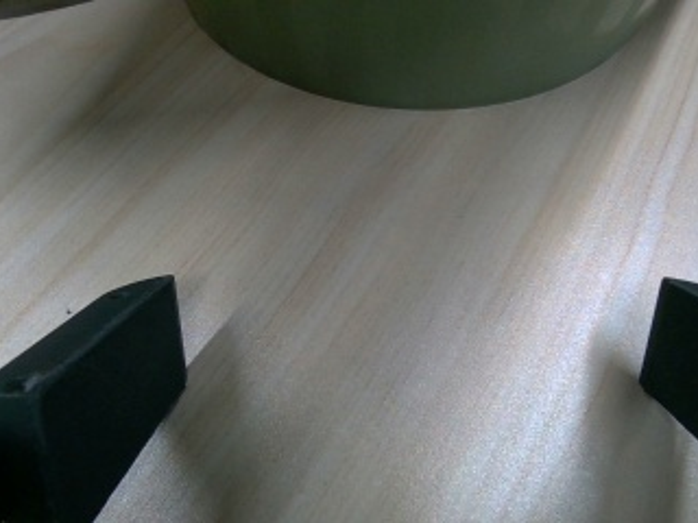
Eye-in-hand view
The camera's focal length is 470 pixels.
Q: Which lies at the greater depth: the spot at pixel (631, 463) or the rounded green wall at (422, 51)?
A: rounded green wall at (422, 51)
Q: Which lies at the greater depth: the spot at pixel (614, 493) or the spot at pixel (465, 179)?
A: spot at pixel (465, 179)
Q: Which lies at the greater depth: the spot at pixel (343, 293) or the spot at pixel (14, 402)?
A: spot at pixel (343, 293)
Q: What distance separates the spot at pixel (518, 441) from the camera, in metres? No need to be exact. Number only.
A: 0.09
